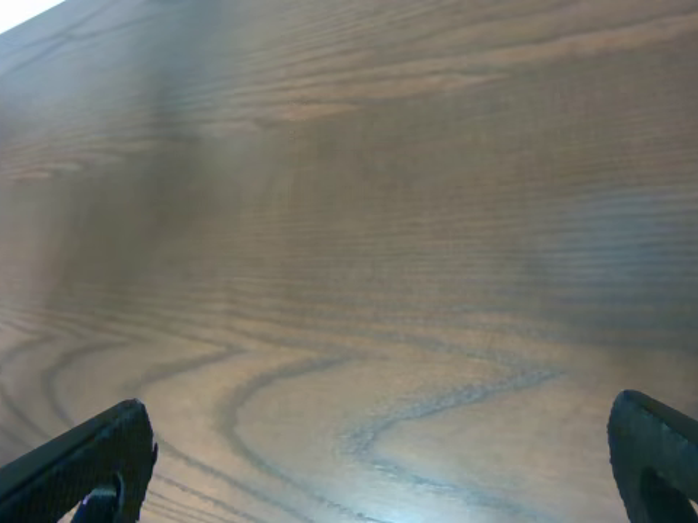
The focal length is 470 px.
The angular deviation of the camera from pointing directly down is 37°.
